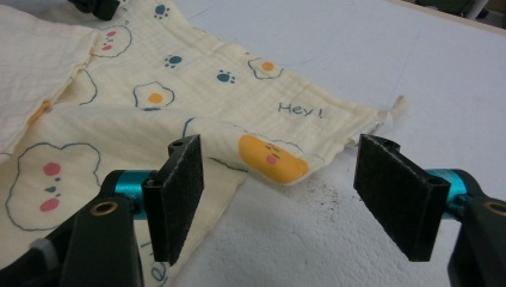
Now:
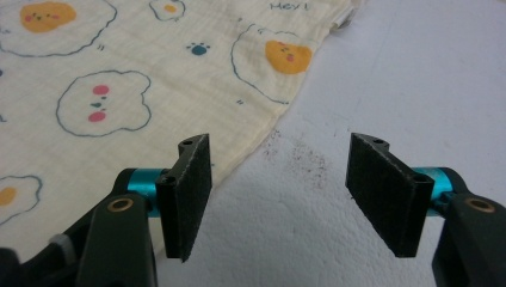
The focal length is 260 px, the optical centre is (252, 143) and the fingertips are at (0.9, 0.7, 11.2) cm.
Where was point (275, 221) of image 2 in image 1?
[287, 252]
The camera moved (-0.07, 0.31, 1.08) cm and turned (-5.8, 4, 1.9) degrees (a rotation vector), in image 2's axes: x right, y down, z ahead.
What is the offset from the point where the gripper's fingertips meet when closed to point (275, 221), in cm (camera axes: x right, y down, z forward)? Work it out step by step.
Match in image 1: (287, 252)
Lens distortion: small
With the camera's turn undone = (287, 252) rotated by (5.8, -4, -1.9) degrees = (271, 221)
Shift in x = 271 - 275 = -4 px, too small to triangulate
Estimated depth ~ 12.1 cm
Right of the camera = (x - centre x) * depth / focal length = (275 - 252) * 12.1 / 260 = 1.1 cm
Down from the camera = (y - centre y) * depth / focal length = (221 - 143) * 12.1 / 260 = 3.6 cm
Offset = (right, down, depth) - fingertips = (1.1, 3.6, 12.1) - (0.9, 0.7, 11.2) = (0.2, 2.9, 0.9) cm
Between the fingers? no
